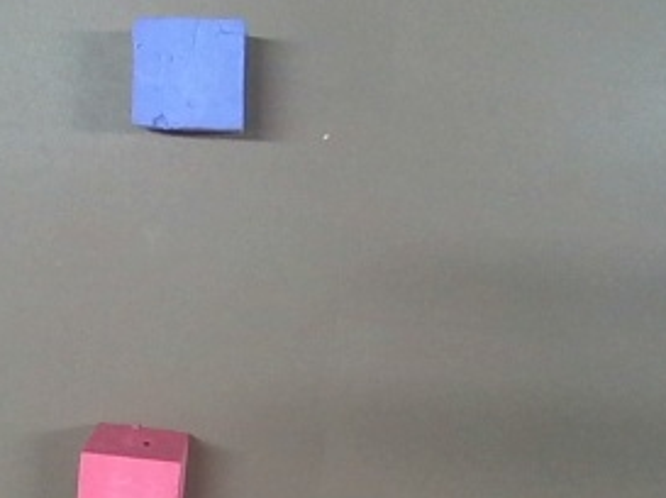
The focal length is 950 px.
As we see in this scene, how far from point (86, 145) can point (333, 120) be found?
0.151m

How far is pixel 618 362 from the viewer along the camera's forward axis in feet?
2.017

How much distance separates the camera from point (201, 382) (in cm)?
59.5

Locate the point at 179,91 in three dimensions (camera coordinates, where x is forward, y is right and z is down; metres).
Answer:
(0.519, -0.085, -0.086)

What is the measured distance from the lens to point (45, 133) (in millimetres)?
571

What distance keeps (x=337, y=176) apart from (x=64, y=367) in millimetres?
210

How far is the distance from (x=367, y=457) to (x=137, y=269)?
0.624 feet

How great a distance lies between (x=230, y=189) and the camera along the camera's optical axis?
22.99 inches

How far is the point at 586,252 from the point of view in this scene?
0.606 m

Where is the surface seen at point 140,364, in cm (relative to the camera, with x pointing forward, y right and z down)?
(59.0, -12.3, 7.4)

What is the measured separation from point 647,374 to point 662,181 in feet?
0.398

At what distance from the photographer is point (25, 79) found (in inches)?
22.30

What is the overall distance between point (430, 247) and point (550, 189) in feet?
0.265

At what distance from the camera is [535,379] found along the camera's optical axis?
2.007 ft

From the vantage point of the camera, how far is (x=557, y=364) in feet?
2.007

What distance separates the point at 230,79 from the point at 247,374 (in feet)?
0.617

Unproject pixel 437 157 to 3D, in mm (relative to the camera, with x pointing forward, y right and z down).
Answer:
(592, 62, -55)

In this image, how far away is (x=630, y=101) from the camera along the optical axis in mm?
598
